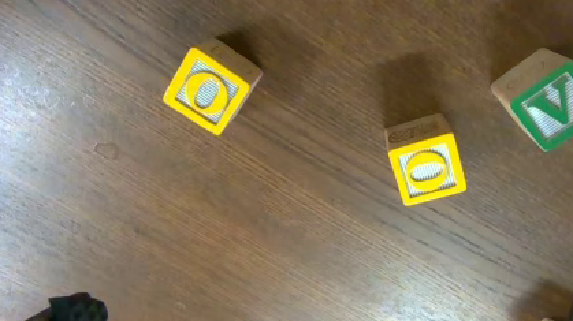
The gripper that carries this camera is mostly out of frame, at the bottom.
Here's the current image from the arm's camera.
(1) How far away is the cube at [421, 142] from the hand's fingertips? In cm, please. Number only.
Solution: 12.0
